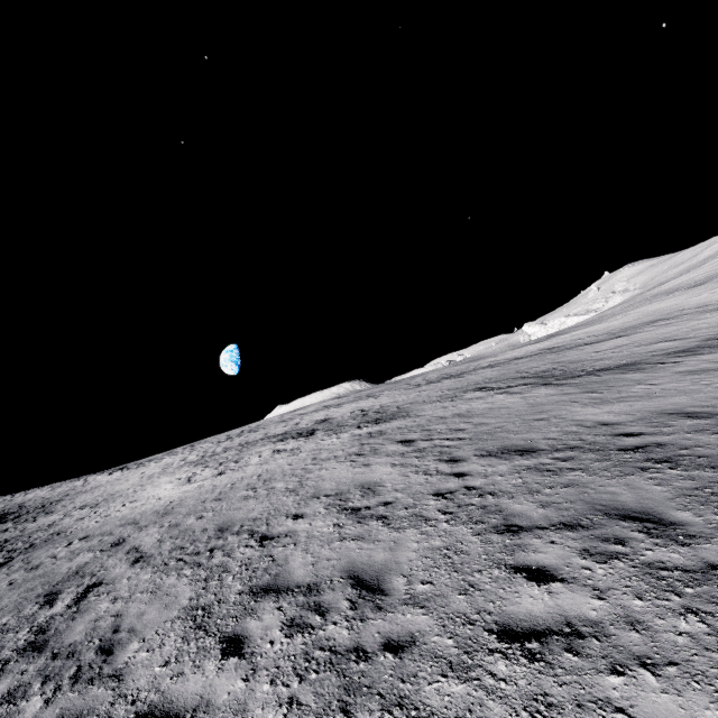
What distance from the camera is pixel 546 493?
6703mm

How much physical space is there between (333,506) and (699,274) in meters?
68.4

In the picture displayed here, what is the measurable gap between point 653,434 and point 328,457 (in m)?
10.6

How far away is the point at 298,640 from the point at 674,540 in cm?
498

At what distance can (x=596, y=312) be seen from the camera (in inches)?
3088

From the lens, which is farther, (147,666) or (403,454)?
(403,454)

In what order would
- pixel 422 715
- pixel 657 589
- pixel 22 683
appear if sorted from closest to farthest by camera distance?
pixel 422 715 → pixel 657 589 → pixel 22 683

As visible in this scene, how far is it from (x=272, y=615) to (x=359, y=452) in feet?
28.8

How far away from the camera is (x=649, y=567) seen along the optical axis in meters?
4.26

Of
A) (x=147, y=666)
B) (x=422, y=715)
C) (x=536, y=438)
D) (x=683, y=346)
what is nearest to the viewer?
(x=422, y=715)

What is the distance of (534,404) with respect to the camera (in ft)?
46.9

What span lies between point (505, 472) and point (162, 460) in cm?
5030

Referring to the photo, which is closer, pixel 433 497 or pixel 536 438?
pixel 433 497

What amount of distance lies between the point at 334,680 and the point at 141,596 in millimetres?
5239

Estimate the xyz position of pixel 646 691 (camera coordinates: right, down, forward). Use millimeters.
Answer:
(2358, 2725, 2941)

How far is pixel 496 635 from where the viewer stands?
3.87 meters

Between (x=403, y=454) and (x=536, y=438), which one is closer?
(x=536, y=438)

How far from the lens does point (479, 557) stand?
5324 mm

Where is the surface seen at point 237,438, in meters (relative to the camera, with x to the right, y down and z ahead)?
(-14.79, 9.61, 43.62)

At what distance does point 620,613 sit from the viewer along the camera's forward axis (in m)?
3.74

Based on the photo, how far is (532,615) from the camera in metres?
4.02

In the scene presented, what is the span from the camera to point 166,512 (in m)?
14.0

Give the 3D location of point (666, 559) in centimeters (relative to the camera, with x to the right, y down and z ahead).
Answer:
(370, 241, 431)
